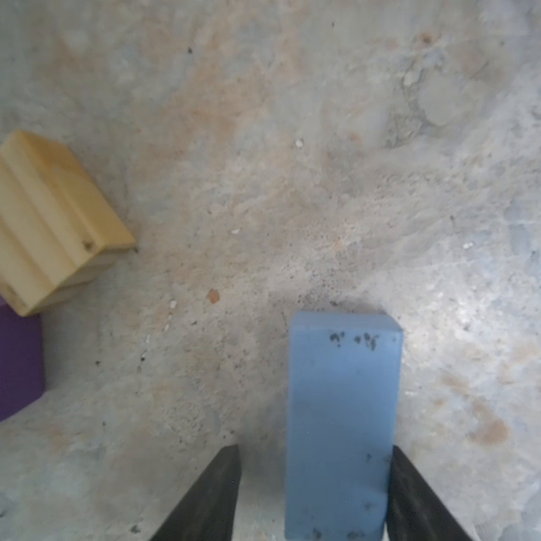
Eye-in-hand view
Which way should I push the blue block at <345, 348> to get it closer to the striped natural cube at <29, 217>: right or left, from the camera's view?
Answer: left
Is the horizontal gap from the striped natural cube at <29, 217> to the right edge bigger than half the image width?
Answer: yes
After rotating the image 180 degrees, would the blue block at <345, 348> be shown lower than the striped natural cube at <29, 217>?
Answer: no
If you rotated this photo by 180 degrees, would the blue block at <345, 348> be the lower of the two, compared with the striped natural cube at <29, 217>?
Answer: no
